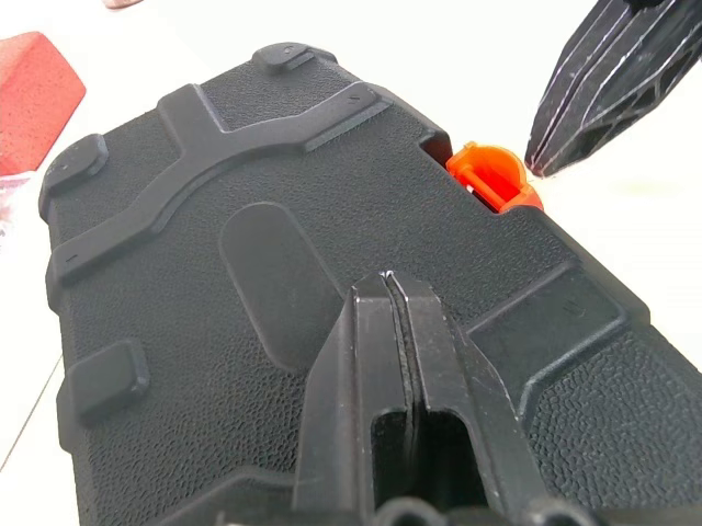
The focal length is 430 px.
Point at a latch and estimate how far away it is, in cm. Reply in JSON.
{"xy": [490, 174], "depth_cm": 13.1}
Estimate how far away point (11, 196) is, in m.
0.260
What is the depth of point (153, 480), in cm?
9.9
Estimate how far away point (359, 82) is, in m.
0.165
